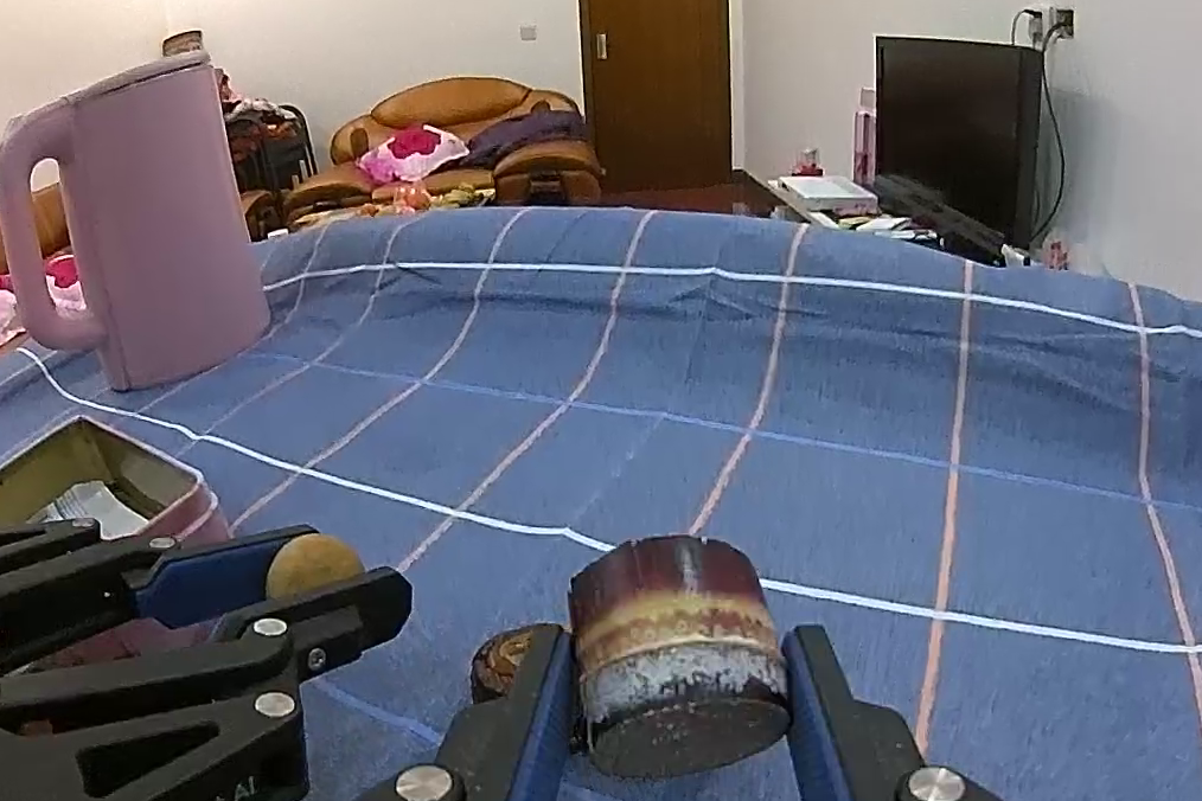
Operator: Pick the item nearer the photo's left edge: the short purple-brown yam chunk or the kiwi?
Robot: The kiwi
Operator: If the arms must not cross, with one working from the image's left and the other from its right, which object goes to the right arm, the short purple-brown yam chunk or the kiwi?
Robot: The short purple-brown yam chunk
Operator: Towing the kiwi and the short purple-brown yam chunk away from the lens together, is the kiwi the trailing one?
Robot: No
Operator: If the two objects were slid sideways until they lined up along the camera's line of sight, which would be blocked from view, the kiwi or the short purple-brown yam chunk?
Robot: The kiwi
